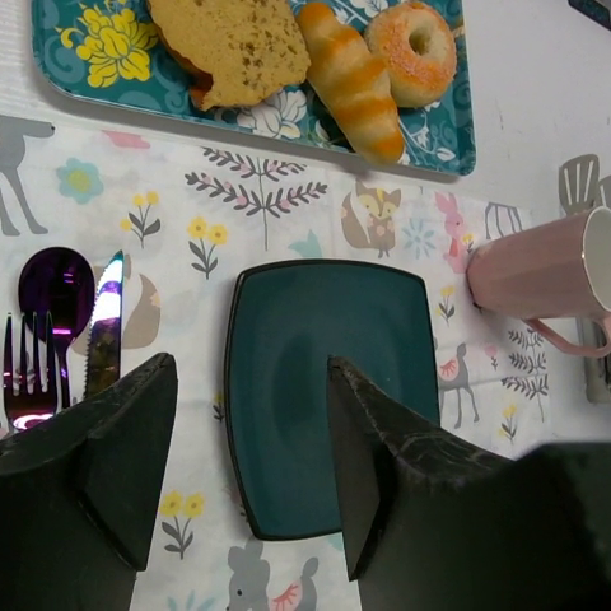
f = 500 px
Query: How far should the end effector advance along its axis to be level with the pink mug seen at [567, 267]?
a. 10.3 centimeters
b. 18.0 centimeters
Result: b. 18.0 centimeters
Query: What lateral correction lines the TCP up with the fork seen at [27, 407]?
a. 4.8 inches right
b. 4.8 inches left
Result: b. 4.8 inches left
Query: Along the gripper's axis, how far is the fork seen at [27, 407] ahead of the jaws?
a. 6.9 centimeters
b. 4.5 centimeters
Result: b. 4.5 centimeters
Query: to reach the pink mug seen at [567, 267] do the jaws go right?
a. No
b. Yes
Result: b. Yes
